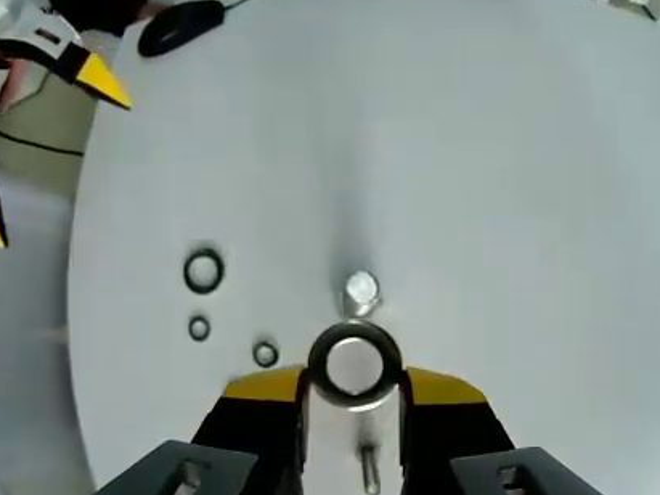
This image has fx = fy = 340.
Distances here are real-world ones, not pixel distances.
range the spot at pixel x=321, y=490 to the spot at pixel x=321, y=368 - 14.8cm.
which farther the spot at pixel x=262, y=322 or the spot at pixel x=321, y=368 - The spot at pixel x=262, y=322.
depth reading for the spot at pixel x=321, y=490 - 19.9cm.
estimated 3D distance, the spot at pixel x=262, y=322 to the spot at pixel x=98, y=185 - 21.1cm.
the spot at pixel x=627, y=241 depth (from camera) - 22.7cm.
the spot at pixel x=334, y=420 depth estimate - 21.3cm.
